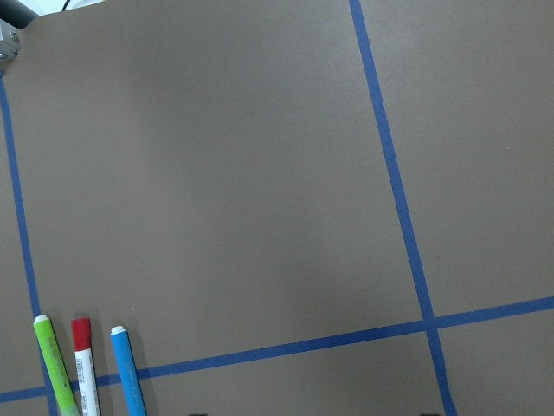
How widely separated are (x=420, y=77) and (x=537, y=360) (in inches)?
10.66

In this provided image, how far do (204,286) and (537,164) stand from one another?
0.328m

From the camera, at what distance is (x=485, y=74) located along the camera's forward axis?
0.364m

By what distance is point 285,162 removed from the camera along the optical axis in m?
0.392

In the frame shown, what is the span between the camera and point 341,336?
372mm

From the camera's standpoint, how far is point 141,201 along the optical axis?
1.366 ft

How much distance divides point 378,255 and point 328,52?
0.662 ft

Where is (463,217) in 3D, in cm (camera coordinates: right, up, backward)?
(16.8, -0.9, -35.9)

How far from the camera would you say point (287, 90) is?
396 mm

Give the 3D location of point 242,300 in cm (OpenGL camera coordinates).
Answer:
(-3.4, -9.1, -39.0)

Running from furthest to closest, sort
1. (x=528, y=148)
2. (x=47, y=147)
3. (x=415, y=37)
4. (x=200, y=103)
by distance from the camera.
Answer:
(x=47, y=147)
(x=200, y=103)
(x=415, y=37)
(x=528, y=148)

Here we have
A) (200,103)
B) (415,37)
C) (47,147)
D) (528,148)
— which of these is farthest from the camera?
(47,147)

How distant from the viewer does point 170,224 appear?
40.9cm

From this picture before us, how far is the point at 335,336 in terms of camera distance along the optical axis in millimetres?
373

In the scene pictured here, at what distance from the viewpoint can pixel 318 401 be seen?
0.371 meters

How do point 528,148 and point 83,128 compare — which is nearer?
point 528,148

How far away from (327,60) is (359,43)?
0.111ft

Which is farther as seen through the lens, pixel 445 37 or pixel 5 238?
pixel 5 238

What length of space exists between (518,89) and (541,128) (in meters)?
0.040

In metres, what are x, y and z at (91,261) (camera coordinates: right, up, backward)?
(-0.197, -0.058, -0.423)

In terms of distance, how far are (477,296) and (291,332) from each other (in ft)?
0.560

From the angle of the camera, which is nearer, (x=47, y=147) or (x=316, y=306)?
(x=316, y=306)

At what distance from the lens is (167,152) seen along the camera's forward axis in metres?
0.415
